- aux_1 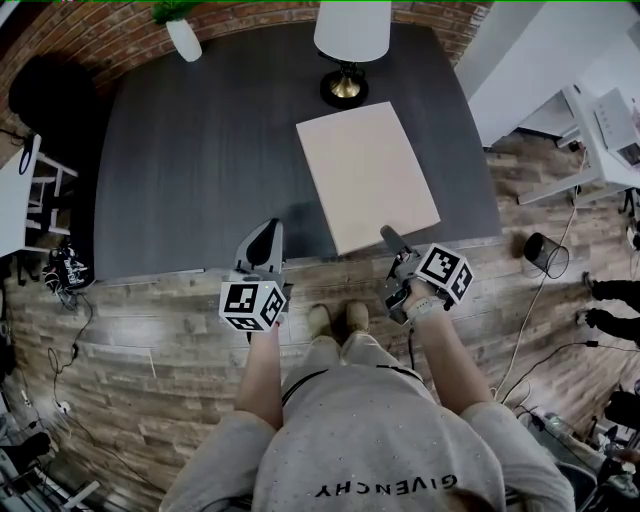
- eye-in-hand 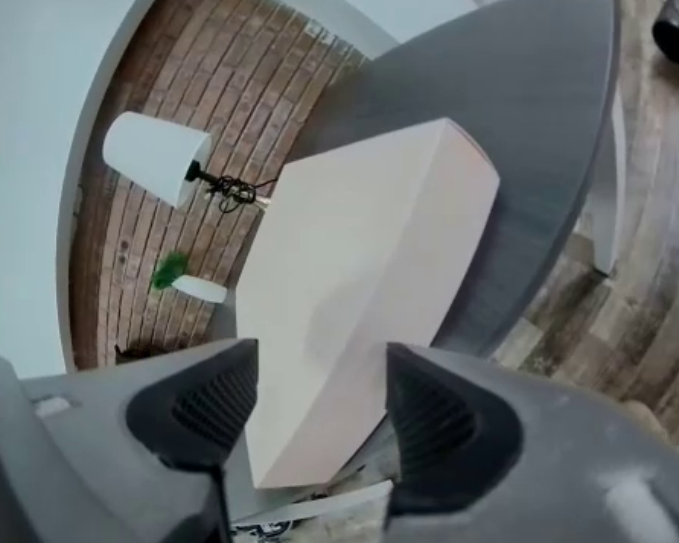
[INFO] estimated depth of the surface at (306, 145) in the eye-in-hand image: 58.0 centimeters.
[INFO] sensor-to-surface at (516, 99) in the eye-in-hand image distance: 13.0 centimeters.
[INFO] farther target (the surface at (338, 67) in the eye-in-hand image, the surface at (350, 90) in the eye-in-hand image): The surface at (338, 67) in the eye-in-hand image.
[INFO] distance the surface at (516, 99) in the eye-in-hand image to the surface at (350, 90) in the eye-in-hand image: 43.3 centimeters.
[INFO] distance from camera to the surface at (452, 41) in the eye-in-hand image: 19.3 centimeters.
